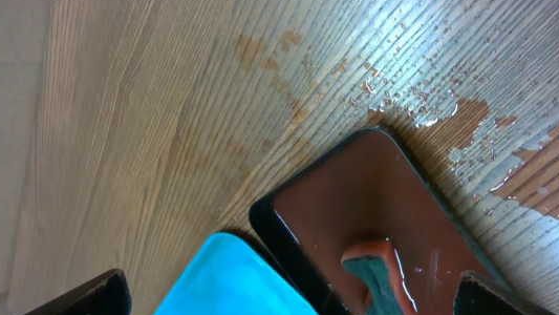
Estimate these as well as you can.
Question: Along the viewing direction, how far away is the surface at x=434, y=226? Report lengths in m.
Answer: Roughly 0.317 m.

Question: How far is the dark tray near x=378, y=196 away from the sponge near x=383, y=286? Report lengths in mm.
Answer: Straight line: 90 mm.

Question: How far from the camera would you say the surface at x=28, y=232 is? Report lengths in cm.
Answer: The depth is 77.1 cm.

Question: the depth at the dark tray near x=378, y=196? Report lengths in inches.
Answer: Estimated at 13.2 in.

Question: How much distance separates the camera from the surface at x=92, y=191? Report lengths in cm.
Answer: The camera is 58.9 cm from the surface at x=92, y=191.

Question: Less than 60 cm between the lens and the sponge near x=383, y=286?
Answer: Yes

